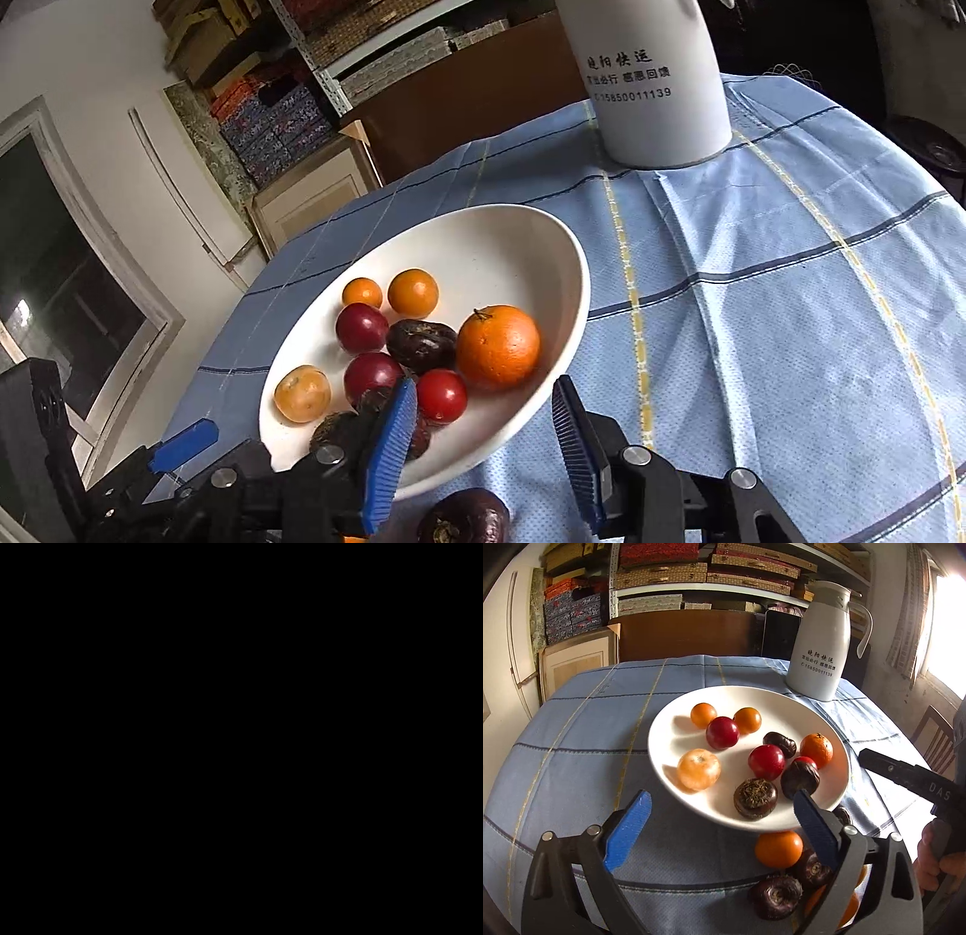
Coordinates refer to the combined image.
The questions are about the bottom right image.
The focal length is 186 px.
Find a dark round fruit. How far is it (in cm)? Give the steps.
Pixel: (756, 798)
Opposite edges: (739, 814), (771, 782)
Apparent span = √((771 − 739)² + (814 − 782)²) = 45 px
Real span ≈ 4.1 cm
Distance from the camera = focal length × real span / apparent span = 186 × 4.1 / 45 = 16.9 cm
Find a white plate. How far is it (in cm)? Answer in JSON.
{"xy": [676, 727], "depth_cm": 24.9}
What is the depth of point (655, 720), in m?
0.221
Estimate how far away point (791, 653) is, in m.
1.028
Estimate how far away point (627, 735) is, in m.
0.253
